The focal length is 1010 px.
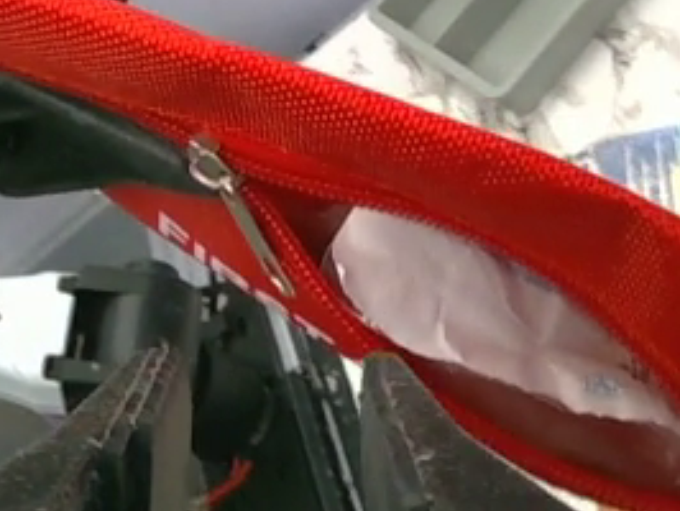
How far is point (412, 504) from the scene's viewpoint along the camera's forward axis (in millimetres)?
86

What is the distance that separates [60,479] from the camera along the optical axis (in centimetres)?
9.1

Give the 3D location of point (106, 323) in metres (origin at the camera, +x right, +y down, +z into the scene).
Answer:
(-0.119, 0.034, 0.509)

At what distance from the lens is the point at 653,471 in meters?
0.162

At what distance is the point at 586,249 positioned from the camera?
13.9cm

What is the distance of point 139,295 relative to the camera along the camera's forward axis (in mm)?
517

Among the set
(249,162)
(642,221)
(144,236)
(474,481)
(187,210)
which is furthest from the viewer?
(144,236)

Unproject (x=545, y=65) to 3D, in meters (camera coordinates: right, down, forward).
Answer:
(0.117, -0.108, 0.572)

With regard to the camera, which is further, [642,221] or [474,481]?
[642,221]

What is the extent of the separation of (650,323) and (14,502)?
0.093 m

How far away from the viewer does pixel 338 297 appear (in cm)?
16.9

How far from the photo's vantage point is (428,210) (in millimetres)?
146

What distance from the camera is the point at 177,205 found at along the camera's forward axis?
205mm

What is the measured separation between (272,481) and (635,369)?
452mm

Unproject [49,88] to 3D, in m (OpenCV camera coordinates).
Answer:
(-0.051, -0.029, 0.174)

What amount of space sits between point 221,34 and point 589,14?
296mm

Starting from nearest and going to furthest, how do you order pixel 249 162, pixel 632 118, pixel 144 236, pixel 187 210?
1. pixel 249 162
2. pixel 187 210
3. pixel 632 118
4. pixel 144 236

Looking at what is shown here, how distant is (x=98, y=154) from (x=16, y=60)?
0.050 meters

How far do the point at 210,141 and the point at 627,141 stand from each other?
41.6 centimetres

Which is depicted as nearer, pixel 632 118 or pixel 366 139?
pixel 366 139

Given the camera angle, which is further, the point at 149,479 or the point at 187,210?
the point at 187,210

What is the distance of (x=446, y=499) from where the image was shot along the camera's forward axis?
87 mm

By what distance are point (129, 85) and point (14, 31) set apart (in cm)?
1.8
